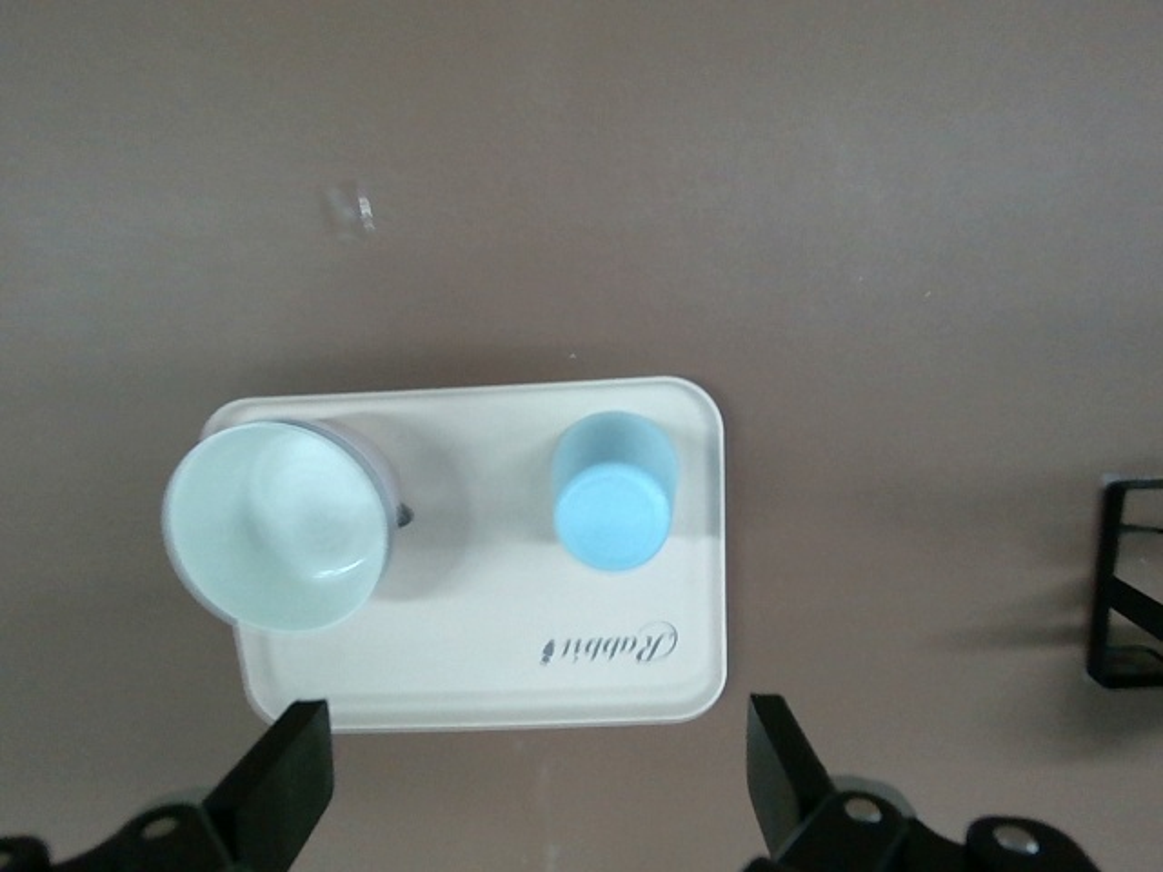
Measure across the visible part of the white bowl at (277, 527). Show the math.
Real size ≈ 12.4 cm
Opposite edges: (231, 624), (323, 426)
Size in pixels = sqrt((323 - 231)^2 + (624 - 426)^2) = 218 px
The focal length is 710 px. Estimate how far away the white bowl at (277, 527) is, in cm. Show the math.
Depth = focal length * real size / size in pixels = 710 * 12.4 / 218 = 40.4 cm
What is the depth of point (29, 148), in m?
0.390
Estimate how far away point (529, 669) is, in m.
0.452
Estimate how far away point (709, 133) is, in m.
0.376
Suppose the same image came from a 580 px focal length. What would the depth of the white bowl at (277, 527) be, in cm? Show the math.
Depth = focal length * real size / size in pixels = 580 * 12.4 / 218 = 33.0 cm
